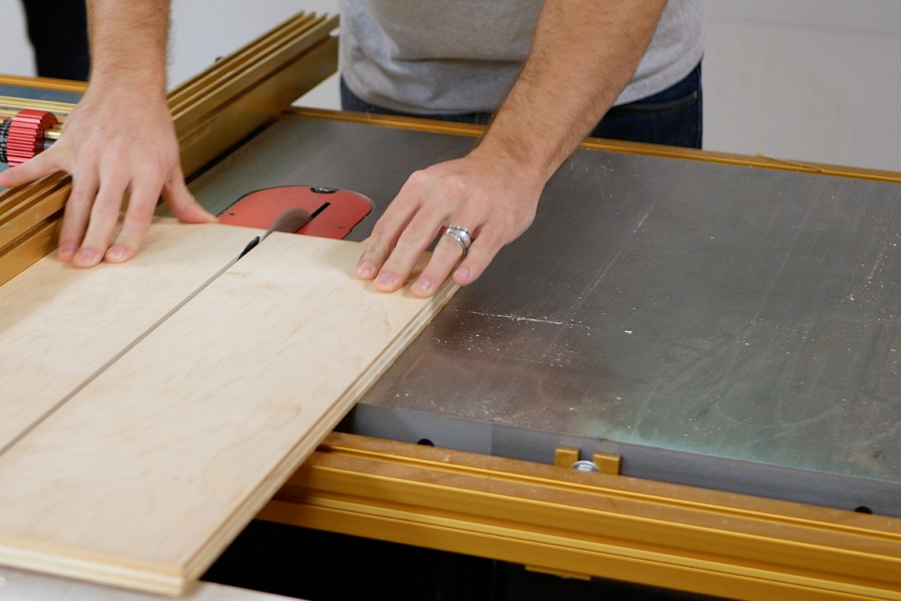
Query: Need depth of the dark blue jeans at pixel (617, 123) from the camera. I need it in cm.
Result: ~223.9 cm
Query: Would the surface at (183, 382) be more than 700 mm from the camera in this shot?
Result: Yes
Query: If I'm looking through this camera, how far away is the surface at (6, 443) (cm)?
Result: ~143.6 cm
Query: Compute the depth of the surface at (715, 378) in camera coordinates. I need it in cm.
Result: ~155.4 cm
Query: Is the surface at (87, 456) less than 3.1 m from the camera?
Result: Yes
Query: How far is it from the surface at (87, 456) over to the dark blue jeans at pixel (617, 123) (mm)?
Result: ~983 mm
